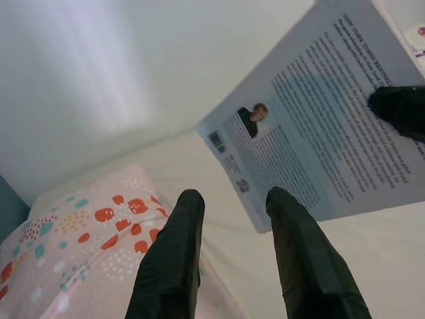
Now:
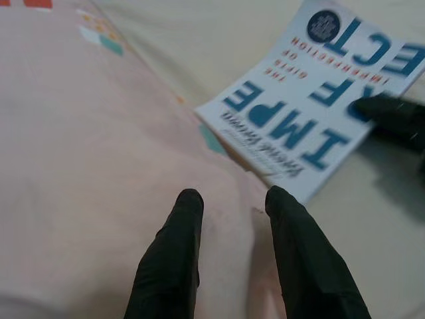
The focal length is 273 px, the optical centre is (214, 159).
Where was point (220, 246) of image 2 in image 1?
out of view
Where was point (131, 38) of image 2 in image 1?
hidden
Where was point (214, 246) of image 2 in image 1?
out of view
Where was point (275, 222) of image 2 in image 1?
on the gripper
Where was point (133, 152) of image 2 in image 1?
out of view
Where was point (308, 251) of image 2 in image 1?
on the gripper
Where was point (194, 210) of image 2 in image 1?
on the gripper
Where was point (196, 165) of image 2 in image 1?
out of view
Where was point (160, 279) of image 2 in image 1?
on the gripper
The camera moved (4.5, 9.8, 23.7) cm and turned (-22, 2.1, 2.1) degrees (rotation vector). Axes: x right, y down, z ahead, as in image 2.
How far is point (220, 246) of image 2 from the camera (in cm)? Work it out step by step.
Match in image 1: out of view, so can't triangulate
Depth by eye ≈ 9.8 cm
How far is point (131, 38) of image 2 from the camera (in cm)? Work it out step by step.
Match in image 1: hidden, so can't triangulate
Depth by eye ≈ 36.4 cm
